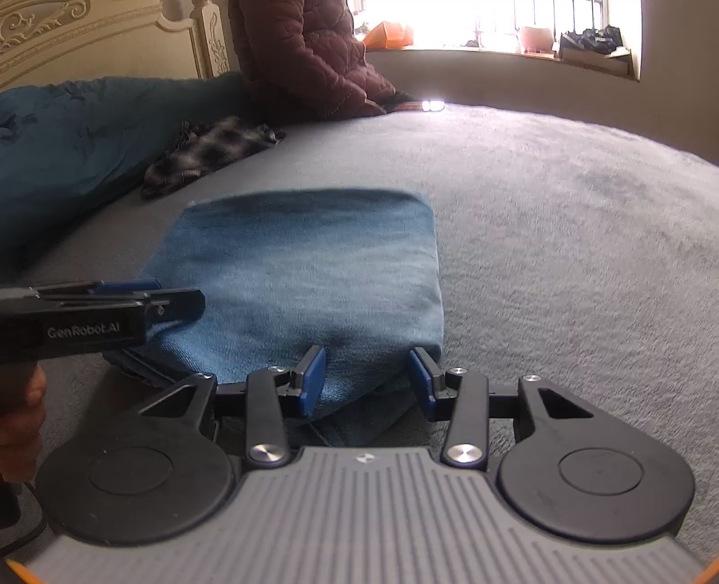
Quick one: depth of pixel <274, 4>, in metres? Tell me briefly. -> In this image, the depth of pixel <274, 4> is roughly 0.551 m.
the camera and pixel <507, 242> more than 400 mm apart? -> nope
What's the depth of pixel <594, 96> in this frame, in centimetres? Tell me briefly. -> The range from the camera to pixel <594, 96> is 95.2 cm.
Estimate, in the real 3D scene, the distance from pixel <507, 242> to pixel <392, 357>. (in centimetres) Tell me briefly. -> Between pixel <507, 242> and pixel <392, 357>, the distance is 21.1 cm.
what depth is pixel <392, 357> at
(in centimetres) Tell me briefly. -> The camera is separated from pixel <392, 357> by 13.8 cm.
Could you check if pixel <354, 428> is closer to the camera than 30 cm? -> yep
